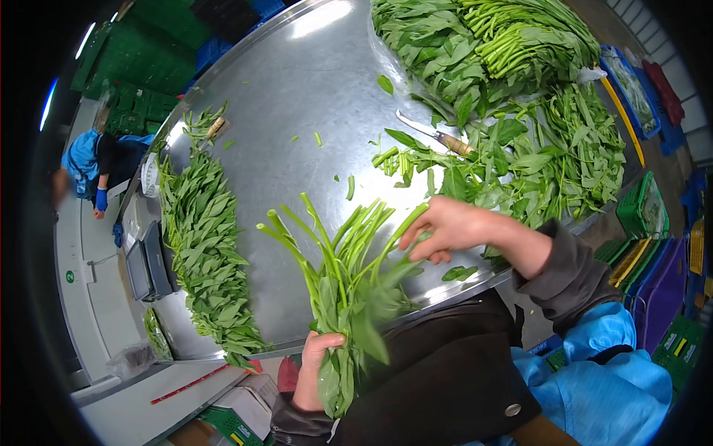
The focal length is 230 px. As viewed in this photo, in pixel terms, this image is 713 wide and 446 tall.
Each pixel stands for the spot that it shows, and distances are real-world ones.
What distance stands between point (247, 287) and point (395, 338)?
450 mm

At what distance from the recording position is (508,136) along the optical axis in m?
0.425

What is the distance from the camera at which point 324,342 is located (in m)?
0.297

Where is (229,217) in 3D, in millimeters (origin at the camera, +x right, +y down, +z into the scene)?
(-430, -23, 577)

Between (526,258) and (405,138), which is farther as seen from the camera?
(405,138)

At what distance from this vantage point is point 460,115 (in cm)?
38.9

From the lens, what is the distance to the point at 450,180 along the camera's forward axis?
44.2cm

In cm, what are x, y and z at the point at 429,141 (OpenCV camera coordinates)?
(12.0, -18.8, 47.9)

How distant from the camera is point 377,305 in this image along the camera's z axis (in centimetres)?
29.6

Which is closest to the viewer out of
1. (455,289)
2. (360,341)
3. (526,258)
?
(526,258)

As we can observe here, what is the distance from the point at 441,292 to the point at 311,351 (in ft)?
0.961

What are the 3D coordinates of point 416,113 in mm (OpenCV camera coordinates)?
(94, -260, 484)

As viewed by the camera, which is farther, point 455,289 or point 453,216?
point 455,289

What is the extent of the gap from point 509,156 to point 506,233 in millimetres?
296

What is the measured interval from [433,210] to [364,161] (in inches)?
10.86

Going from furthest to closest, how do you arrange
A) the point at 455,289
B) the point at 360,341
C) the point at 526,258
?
the point at 455,289 → the point at 360,341 → the point at 526,258

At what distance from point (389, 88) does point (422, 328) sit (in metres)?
0.535

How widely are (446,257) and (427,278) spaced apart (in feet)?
0.678

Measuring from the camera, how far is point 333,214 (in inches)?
20.17

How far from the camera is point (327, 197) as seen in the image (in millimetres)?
508

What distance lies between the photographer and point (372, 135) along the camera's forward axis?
0.495 meters

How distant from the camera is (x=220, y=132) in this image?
600mm
